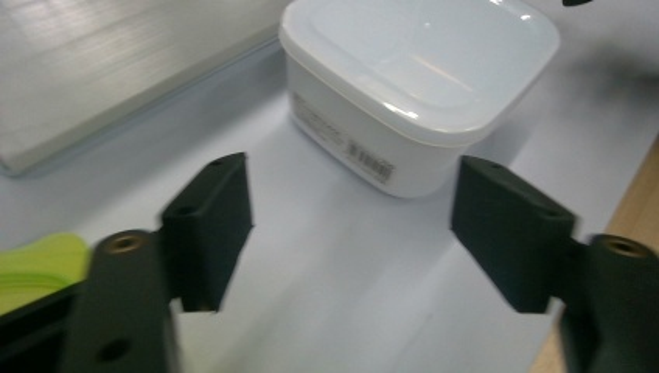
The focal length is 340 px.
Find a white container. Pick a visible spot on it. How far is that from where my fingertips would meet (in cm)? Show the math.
Where the fingertips would meet: at (359, 192), depth: about 11.2 cm
White container: at (383, 92), depth: about 13.8 cm
Forward = object depth - fingertip depth = 13.8 - 11.2 = 2.6 cm
Right of the fingertips: about 1.2 cm
Down from the fingertips: about -4.1 cm
Total distance = sqrt(forward^2 + right^2 + down^2) = sqrt(2.6^2 + 1.2^2 + (-4.1)^2) = 5.0 cm
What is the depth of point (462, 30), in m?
0.177
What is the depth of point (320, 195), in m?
0.184
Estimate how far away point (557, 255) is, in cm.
7.5
